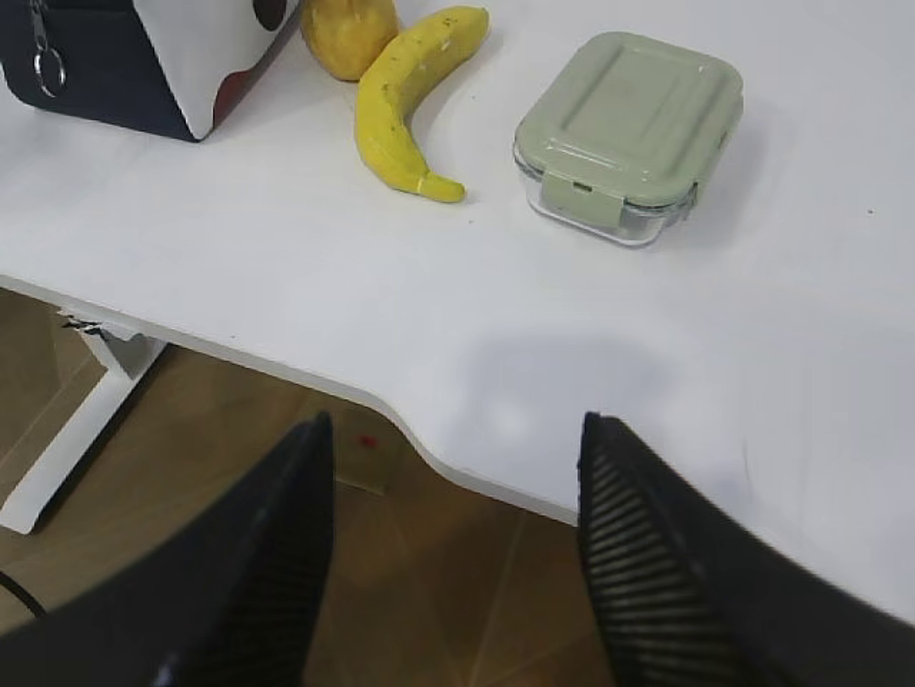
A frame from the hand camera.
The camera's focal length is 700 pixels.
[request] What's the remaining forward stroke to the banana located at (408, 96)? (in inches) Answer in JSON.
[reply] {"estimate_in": 14.9}
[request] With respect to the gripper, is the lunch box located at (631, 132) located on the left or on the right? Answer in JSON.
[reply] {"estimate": "right"}
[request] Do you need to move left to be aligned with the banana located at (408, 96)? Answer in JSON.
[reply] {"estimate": true}
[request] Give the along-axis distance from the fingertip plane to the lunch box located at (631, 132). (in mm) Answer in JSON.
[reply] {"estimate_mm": 290}
